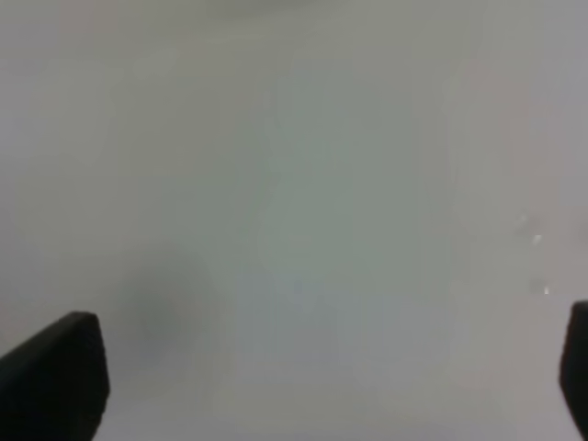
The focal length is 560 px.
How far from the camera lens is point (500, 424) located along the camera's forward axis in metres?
0.244

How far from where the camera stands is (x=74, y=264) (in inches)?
10.24

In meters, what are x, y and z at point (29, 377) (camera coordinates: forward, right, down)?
(0.100, -0.048, 0.027)

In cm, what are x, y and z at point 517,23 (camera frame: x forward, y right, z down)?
(28.0, 10.9, -10.0)

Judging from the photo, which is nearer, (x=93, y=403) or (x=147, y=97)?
(x=93, y=403)

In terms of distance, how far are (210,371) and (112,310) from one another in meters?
0.053

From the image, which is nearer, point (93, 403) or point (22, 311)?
point (93, 403)

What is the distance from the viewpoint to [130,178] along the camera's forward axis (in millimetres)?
267

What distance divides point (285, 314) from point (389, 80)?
0.124 metres

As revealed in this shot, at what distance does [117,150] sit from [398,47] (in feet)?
0.480

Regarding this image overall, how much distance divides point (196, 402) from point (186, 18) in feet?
0.608

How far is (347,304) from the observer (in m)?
0.255

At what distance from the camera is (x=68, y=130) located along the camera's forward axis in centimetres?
27.2

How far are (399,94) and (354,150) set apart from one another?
0.036m

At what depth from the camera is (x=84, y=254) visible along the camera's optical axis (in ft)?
0.856

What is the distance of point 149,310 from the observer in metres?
0.256

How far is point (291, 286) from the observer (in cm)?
25.7

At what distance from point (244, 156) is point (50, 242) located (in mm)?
99

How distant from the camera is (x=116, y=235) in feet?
0.860

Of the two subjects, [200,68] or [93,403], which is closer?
[93,403]

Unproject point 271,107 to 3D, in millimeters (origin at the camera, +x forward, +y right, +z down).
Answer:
(273, -14, -57)
